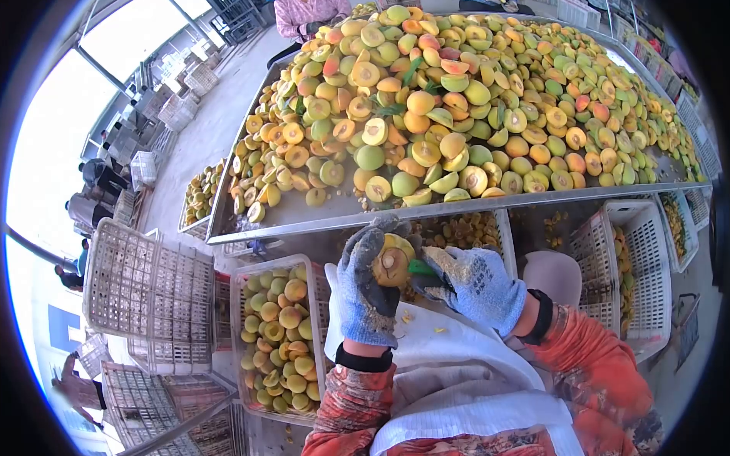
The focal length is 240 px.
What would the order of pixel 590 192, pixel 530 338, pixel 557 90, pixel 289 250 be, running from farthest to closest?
pixel 289 250
pixel 557 90
pixel 590 192
pixel 530 338

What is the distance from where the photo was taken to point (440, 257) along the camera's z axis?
0.24 meters

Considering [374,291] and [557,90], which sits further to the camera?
[557,90]

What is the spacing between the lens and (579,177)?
37.9cm

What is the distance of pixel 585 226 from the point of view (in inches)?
21.32

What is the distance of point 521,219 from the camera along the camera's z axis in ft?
2.56

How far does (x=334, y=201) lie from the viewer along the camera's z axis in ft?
1.94

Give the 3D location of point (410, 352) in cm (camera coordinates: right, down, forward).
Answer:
(8.1, 22.2, 37.5)

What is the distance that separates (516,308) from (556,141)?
0.50 m

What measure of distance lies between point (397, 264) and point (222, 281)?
868 millimetres

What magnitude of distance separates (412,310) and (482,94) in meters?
0.52

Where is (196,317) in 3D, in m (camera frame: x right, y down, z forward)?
(-0.639, 0.332, 0.680)

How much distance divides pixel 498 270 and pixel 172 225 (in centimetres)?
254.7

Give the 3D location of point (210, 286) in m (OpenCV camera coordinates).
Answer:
(-0.614, 0.229, 0.775)

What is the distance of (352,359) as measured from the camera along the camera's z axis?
0.25m

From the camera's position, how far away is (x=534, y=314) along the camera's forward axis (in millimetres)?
203

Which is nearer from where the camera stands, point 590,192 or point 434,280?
point 434,280

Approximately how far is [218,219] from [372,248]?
0.73m

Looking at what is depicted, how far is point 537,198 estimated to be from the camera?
1.276 feet

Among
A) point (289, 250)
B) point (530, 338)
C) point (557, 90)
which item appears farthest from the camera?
point (289, 250)

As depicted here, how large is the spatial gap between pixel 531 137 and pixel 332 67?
1.748 ft

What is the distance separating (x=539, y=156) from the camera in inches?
16.81
